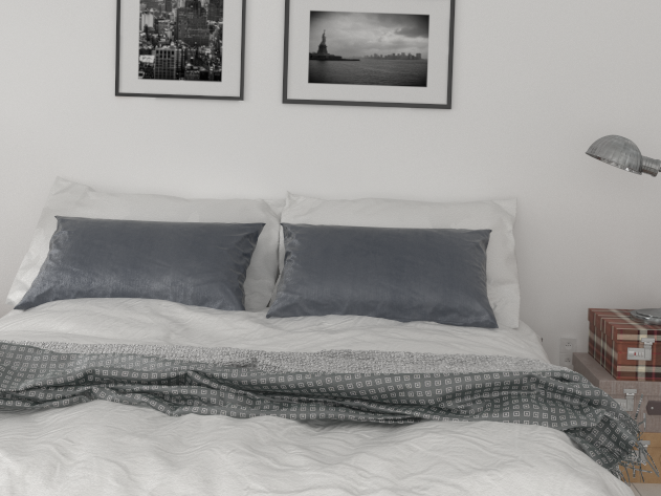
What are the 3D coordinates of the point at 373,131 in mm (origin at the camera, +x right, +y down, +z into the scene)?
(184, -498, 3959)

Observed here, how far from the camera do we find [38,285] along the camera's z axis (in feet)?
11.2

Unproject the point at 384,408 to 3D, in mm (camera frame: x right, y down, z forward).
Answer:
(126, 367, 2137)

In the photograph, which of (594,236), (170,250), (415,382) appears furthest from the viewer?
(594,236)

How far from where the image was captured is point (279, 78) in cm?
397

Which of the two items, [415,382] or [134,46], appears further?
[134,46]

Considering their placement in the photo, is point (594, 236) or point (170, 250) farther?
point (594, 236)

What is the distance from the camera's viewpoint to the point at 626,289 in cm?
394

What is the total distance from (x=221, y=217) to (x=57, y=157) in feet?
2.73

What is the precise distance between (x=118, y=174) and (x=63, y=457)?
232 centimetres

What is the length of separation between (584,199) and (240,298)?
156cm

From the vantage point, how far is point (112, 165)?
4.05 m

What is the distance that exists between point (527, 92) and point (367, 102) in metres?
0.69

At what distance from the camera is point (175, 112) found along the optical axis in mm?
4014

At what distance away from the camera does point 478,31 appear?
389 centimetres

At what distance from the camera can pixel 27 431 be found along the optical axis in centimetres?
202

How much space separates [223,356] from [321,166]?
1.65 m

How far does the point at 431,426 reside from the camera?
6.72 feet

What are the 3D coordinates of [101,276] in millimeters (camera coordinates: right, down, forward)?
(-816, 99, 3398)

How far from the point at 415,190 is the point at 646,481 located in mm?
1495

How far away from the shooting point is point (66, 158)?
4064mm

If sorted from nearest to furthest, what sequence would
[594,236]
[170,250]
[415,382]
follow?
[415,382], [170,250], [594,236]
